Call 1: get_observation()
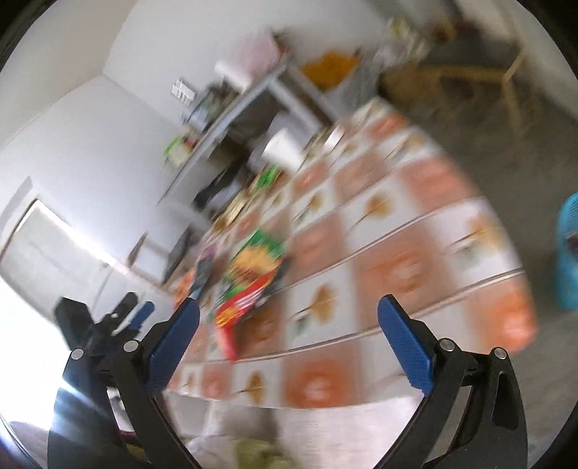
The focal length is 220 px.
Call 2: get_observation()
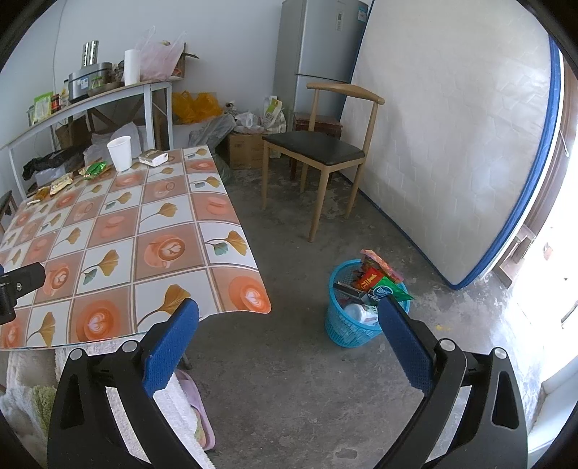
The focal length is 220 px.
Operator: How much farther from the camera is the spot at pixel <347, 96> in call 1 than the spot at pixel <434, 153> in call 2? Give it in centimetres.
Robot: 41.6 cm
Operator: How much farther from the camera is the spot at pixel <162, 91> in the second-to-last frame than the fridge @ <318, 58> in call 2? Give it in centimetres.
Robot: 60.9 cm
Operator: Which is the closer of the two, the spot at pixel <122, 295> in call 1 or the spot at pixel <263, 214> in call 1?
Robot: the spot at pixel <263, 214> in call 1
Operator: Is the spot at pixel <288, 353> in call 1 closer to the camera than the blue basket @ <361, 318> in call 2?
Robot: yes
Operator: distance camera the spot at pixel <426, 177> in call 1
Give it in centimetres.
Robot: 23.4 cm
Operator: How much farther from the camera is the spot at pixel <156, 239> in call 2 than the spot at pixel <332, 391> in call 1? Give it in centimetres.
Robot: 11.7 cm
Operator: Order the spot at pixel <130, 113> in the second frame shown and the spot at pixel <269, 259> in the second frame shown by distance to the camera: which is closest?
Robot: the spot at pixel <269, 259> in the second frame shown
